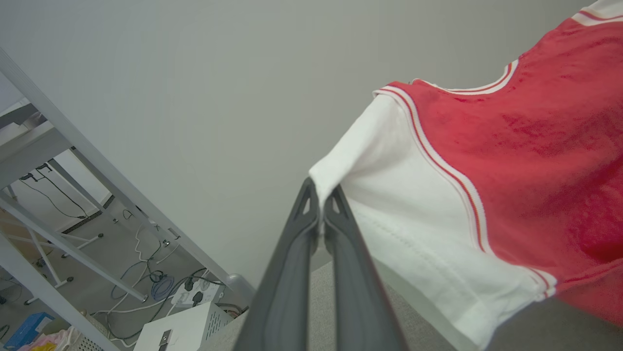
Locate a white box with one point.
x=180, y=326
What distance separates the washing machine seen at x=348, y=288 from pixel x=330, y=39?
I can't find the washing machine in this picture.
